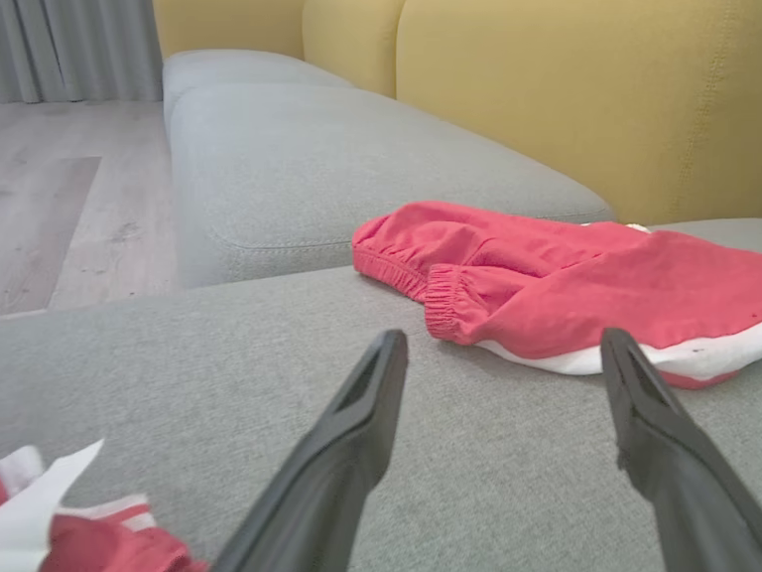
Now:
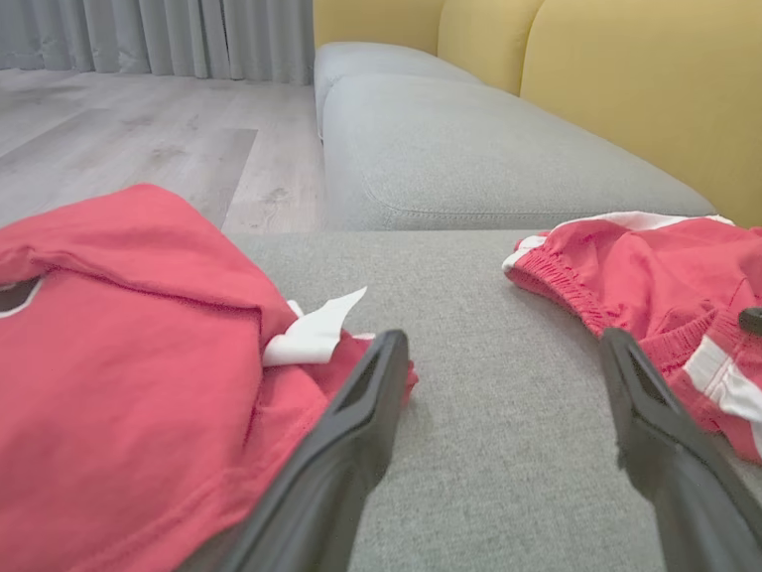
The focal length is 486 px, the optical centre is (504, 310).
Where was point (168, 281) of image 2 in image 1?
out of view
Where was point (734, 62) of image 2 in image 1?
[608, 49]
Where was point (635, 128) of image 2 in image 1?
[518, 125]
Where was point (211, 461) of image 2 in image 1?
out of view
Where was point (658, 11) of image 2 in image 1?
[525, 0]
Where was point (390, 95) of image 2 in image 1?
[242, 108]
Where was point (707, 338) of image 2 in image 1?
hidden
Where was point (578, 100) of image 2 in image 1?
[457, 99]
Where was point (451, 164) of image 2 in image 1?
[311, 185]
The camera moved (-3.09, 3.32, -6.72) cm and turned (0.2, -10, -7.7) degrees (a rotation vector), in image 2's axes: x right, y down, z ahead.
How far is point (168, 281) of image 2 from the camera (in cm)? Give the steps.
In image 1: out of view, so can't triangulate
Depth ≈ 19.2 cm
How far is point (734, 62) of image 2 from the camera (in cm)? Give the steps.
In image 1: (608, 49)
Lens distortion: small
Corrected for the turn = (608, 49) rotated by (-0.2, 10, 7.7) degrees = (738, 58)
Disparity in x = 738 - 734 = 4 px, too small to triangulate
Depth ≈ 76.9 cm
